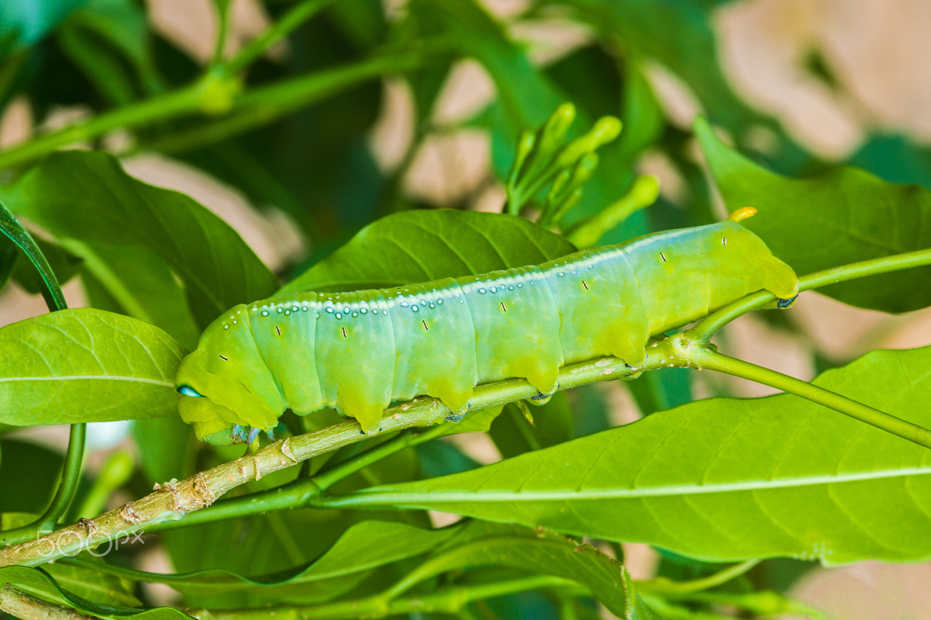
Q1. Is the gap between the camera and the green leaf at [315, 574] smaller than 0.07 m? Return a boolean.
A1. False

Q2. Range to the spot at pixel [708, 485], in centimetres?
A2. 11.1 cm

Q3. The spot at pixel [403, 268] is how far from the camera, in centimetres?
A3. 11.6 cm

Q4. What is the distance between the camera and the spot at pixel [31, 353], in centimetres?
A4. 9.7 cm

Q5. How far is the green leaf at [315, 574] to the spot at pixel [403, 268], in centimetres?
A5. 3.9 cm

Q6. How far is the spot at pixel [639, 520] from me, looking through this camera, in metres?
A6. 0.111 m

